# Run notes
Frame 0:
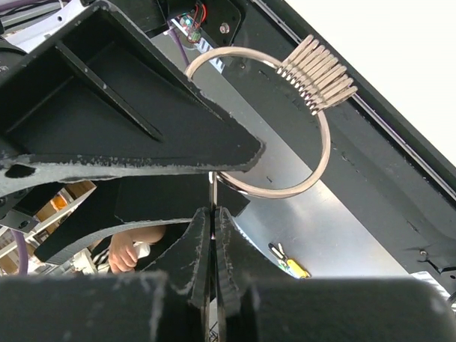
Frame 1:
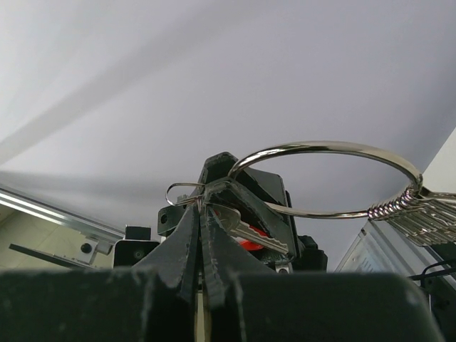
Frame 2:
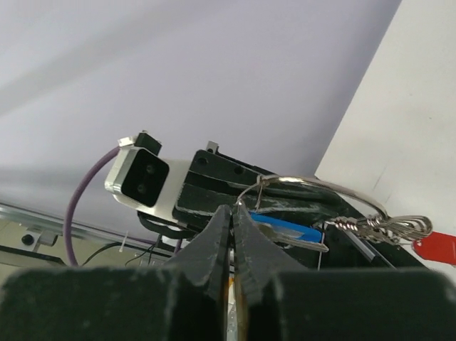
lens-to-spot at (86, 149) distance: 701 millimetres
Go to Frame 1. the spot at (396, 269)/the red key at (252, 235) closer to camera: the red key at (252, 235)
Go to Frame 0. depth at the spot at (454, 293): 429 millimetres
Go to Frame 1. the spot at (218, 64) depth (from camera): 562 millimetres
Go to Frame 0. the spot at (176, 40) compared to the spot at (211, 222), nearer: the spot at (211, 222)
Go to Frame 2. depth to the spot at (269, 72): 688 millimetres
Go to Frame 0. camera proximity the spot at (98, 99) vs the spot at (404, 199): the spot at (98, 99)
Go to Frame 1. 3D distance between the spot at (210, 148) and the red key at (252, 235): 456 millimetres
